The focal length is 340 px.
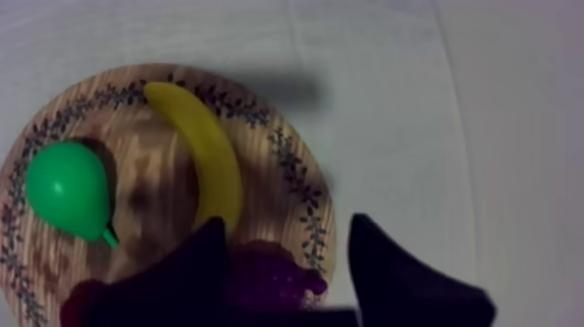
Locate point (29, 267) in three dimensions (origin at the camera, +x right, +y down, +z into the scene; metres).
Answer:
(-0.225, 0.085, 0.203)

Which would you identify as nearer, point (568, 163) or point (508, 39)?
point (568, 163)

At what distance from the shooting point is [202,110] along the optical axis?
232 mm

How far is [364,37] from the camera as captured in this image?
1.079 feet

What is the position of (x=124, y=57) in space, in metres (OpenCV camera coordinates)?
(-0.149, -0.090, 0.246)

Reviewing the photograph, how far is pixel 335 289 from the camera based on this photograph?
30.8 cm

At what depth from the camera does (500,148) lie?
0.345 m

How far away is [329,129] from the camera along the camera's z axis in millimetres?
311

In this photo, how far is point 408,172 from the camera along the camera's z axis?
34.3cm

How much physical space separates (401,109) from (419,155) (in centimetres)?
5.4

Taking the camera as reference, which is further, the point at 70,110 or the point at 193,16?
the point at 193,16

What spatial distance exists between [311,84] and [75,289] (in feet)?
0.902

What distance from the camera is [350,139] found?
0.319m

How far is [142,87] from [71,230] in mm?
124

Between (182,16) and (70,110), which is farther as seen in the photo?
(182,16)

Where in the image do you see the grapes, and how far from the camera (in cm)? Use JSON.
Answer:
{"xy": [274, 273], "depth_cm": 23.9}

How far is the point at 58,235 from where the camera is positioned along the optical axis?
0.719 feet

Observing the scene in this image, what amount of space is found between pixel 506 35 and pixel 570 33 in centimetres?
7.9
